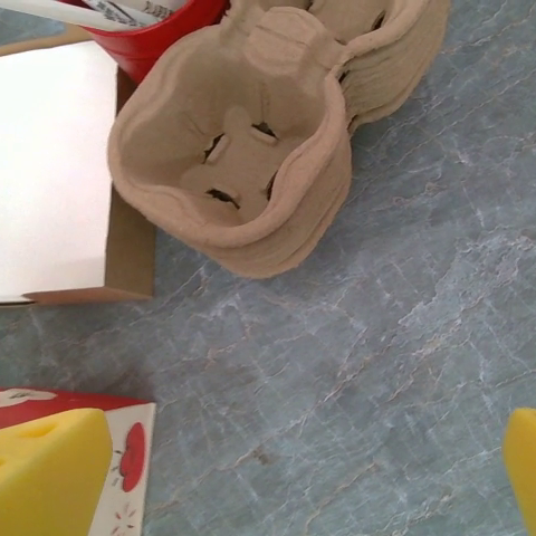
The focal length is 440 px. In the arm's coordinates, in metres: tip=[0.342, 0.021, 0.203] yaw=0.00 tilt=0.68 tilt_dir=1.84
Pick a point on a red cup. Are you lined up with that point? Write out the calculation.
Red cup: pixel (135, 49)
Going straight down, the gripper lands at: (368, 378)
Error right in the image ~ -0.106 m
Error up in the image ~ 0.170 m
Image right, in the arm's axes = (cos(yaw), sin(yaw)) = (cos(0.00), sin(0.00)) = (1.000, 0.000)
Image up, in the arm's axes = (-sin(yaw), cos(yaw)) = (0.000, 1.000)
Move = error right * image right + error up * image up = -0.106 * (1.000, 0.000) + 0.170 * (0.000, 1.000) = (-0.106, 0.170) m
Goal = tip + move = (0.342, 0.021) + (-0.106, 0.170) = (0.236, 0.191) m
Distance to move = sqrt((-0.106)**2 + 0.170**2) = 0.200 m
Lined up (within 0.02 m)? 0.200 >= 0.02, so no
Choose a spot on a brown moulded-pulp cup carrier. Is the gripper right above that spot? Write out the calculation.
Brown moulded-pulp cup carrier: pixel (229, 144)
Going straight down, the gripper lands at: (368, 378)
Error right in the image ~ -0.067 m
Error up in the image ~ 0.130 m
Image right, in the arm's axes = (cos(yaw), sin(yaw)) = (cos(0.00), sin(0.00)) = (1.000, 0.000)
Image up, in the arm's axes = (-sin(yaw), cos(yaw)) = (0.000, 1.000)
Move = error right * image right + error up * image up = -0.067 * (1.000, 0.000) + 0.130 * (0.000, 1.000) = (-0.067, 0.130) m
Goal = tip + move = (0.342, 0.021) + (-0.067, 0.130) = (0.275, 0.151) m
Distance to move = sqrt((-0.067)**2 + 0.130**2) = 0.146 m
Lined up (within 0.02 m)? 0.146 >= 0.02, so no
